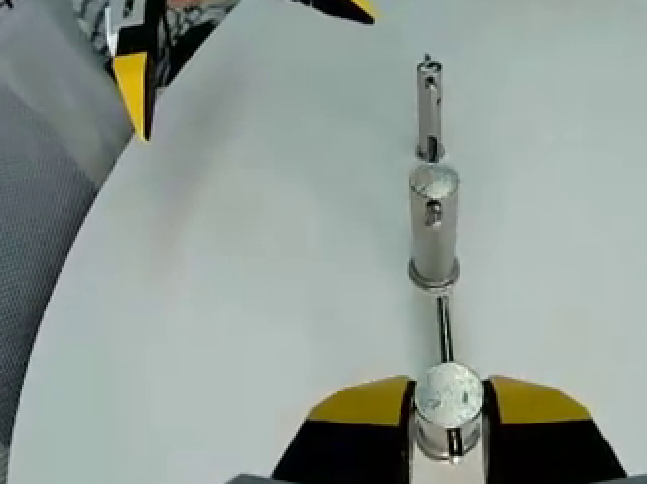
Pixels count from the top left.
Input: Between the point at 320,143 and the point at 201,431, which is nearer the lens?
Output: the point at 201,431
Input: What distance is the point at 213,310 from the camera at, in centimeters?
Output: 21.6 centimeters
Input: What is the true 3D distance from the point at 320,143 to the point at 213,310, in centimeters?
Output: 13.2 centimeters
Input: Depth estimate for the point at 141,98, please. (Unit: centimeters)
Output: 18.9 centimeters
